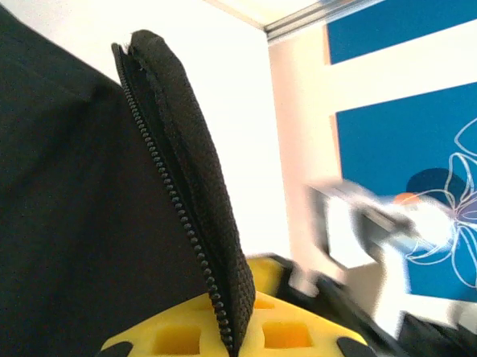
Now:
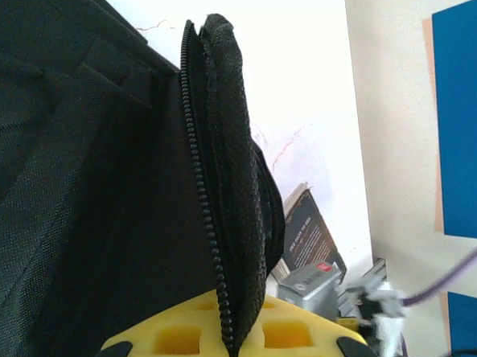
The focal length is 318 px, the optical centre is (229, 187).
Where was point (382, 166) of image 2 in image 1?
[301, 224]
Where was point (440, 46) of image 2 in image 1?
[341, 133]
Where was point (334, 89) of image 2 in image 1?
[262, 159]
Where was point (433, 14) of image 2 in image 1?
[337, 113]
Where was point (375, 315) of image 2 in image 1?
hidden
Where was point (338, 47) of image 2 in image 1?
[266, 125]
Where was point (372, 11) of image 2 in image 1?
[294, 100]
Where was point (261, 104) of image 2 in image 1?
hidden
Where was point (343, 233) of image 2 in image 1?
hidden
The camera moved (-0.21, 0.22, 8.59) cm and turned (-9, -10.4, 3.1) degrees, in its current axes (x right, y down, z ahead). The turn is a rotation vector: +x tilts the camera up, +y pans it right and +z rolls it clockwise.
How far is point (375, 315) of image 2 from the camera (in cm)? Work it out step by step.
Same point in image 1: hidden, so can't triangulate
Depth by eye ≈ 28.8 cm
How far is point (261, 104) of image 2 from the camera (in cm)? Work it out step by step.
Same point in image 1: hidden, so can't triangulate
Depth by eye ≈ 46.5 cm
